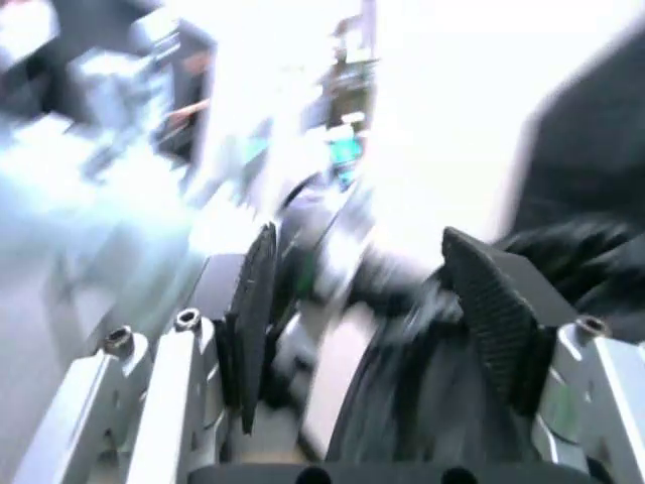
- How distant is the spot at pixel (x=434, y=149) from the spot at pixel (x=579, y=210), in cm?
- 28.0 cm
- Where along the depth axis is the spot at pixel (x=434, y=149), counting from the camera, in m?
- 0.645 m
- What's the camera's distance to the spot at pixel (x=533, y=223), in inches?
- 17.6 in
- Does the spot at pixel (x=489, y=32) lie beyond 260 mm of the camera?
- yes
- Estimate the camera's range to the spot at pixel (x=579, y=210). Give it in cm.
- 40.6 cm
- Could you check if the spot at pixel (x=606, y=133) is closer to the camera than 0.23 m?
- no
